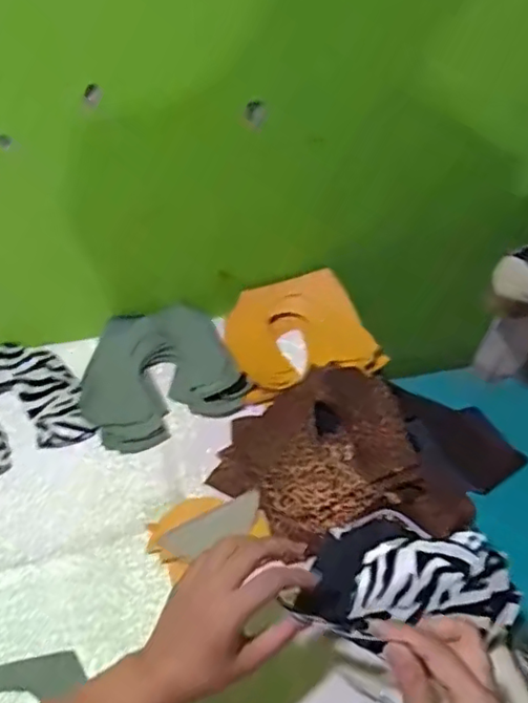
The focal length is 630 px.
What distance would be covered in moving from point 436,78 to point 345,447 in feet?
1.39

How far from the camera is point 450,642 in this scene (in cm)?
38.6

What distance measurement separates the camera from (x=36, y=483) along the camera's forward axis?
627mm

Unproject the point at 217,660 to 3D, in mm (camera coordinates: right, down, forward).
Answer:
(-30, 200, 401)

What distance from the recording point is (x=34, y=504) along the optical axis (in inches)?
24.13

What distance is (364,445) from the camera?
2.106 ft

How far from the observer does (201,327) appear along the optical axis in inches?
29.71

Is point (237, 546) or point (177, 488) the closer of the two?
point (237, 546)

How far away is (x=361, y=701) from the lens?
0.51 metres

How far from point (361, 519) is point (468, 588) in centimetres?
11.1

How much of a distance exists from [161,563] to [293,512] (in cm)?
13.4

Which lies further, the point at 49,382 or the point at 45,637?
the point at 49,382

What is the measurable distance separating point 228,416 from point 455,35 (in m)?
0.47

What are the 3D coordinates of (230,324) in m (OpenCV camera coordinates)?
(-0.042, -0.032, 0.767)

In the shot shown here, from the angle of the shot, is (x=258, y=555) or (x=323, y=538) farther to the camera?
(x=323, y=538)

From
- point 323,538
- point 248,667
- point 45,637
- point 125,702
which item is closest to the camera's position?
point 125,702

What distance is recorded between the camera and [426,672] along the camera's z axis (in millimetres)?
366

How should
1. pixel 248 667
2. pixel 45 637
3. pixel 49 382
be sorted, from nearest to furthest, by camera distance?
pixel 248 667
pixel 45 637
pixel 49 382

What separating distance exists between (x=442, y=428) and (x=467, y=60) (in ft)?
1.40

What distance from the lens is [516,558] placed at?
90.7 centimetres

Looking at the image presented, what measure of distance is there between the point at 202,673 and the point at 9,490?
12.57 inches

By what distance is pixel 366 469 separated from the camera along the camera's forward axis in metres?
0.62

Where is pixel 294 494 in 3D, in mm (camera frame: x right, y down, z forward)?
(29, 139, 607)
